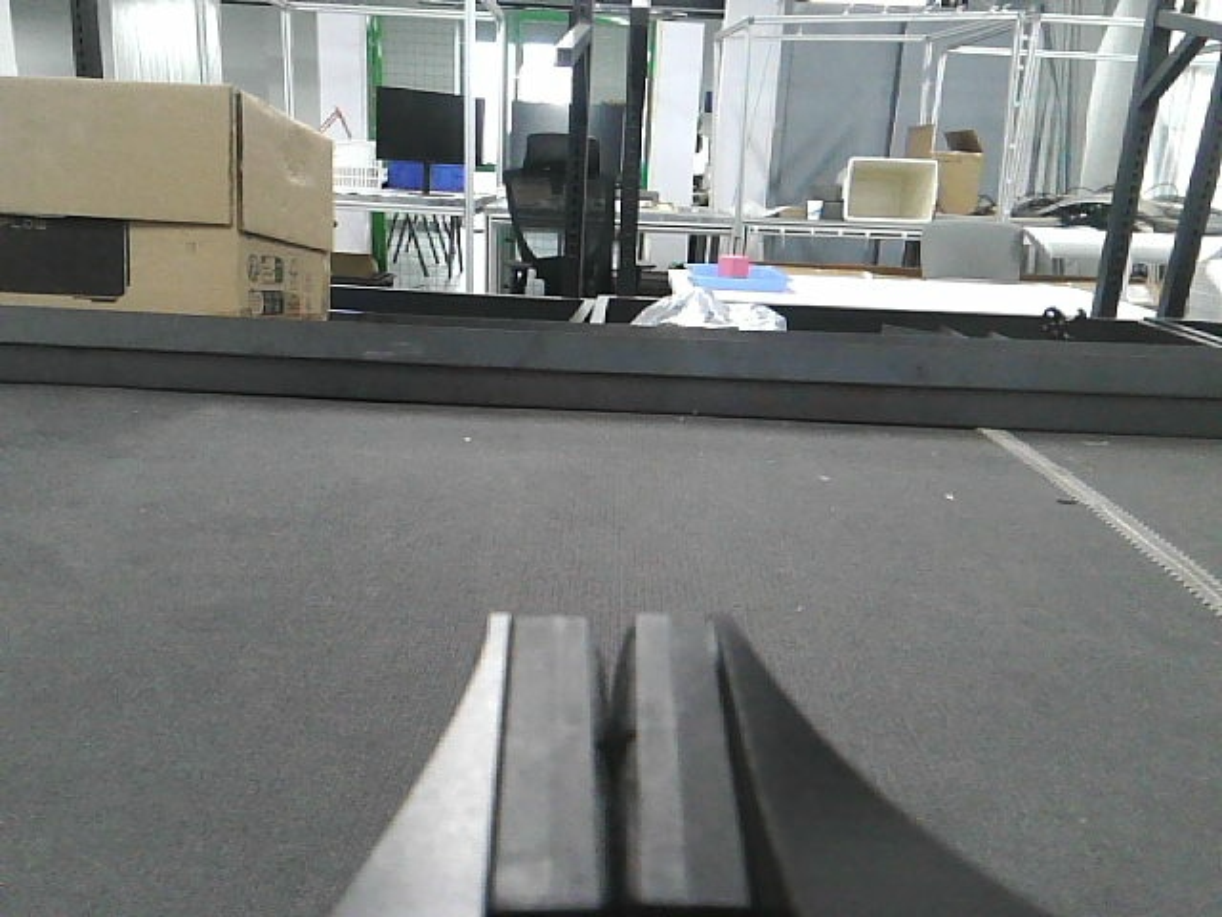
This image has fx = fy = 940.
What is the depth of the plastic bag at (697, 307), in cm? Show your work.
True span ~ 20.8 cm
Edge pixels: (648, 305), (772, 310)
Apparent span = sqrt((772 - 648)**2 + (310 - 305)**2) = 124 px
Depth = focal length * true span / apparent span = 940 * 20.8 / 124 = 157.7 cm
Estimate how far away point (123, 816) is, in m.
0.345
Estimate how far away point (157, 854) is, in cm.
32.7
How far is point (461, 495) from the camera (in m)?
0.676
